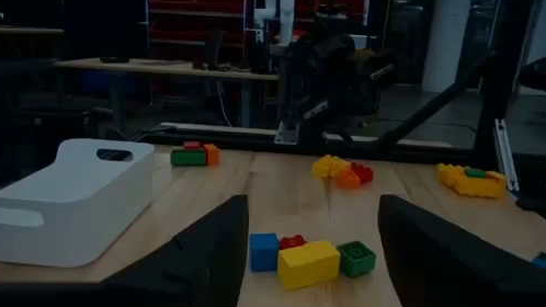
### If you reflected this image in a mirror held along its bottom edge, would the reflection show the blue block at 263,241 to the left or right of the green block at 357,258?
left

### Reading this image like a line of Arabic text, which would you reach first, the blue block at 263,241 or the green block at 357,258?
the green block

